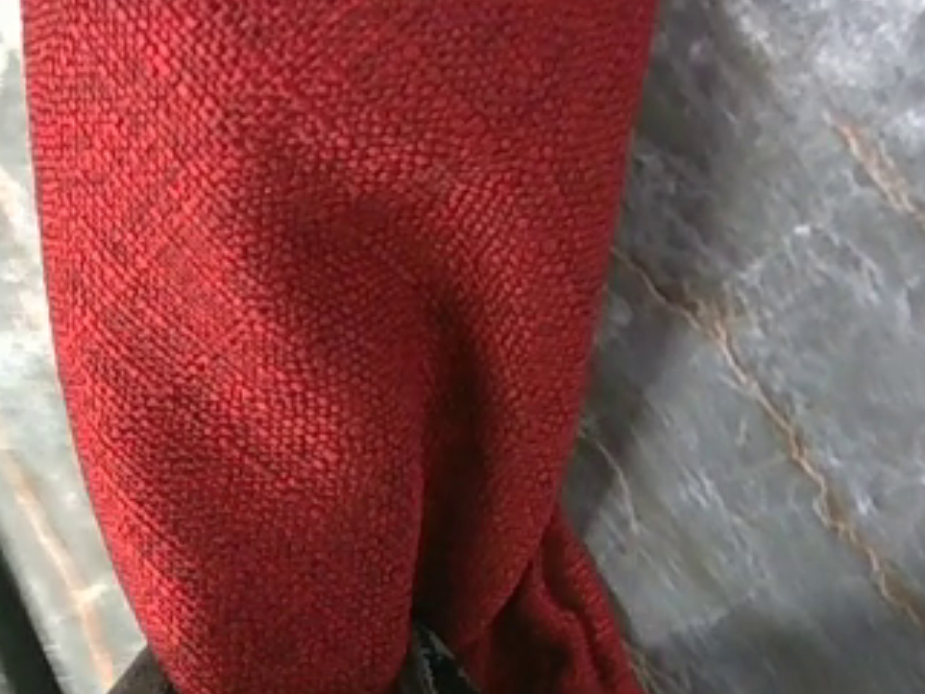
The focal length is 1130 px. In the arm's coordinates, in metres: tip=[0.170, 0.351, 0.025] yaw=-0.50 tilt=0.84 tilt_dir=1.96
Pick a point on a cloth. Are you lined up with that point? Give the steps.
Cloth: at (335, 38)
Going straight down, the gripper lands at: (373, 610)
Offset right in the picture ≈ 0.024 m, ignoring height (the point only appears left of the landing spot because of the viewpoint)
Offset up in the picture ≈ 0.075 m
Picture right, in the arm's axes = (cos(yaw), sin(yaw)) = (cos(-0.50), sin(-0.50)) = (0.878, -0.479)
Picture up, in the arm's axes = (-sin(yaw), cos(yaw)) = (0.479, 0.878)
Move = offset right × picture right + offset up × picture up = 0.024 × (0.878, -0.479) + 0.075 × (0.479, 0.878) = (0.057, 0.054) m
Goal = tip + move = (0.170, 0.351) + (0.057, 0.054) = (0.227, 0.405) m
Distance to move = √(0.057² + 0.054²) = 0.079 m
Lined up (within 0.02 m)? 0.079 ≥ 0.02, so no
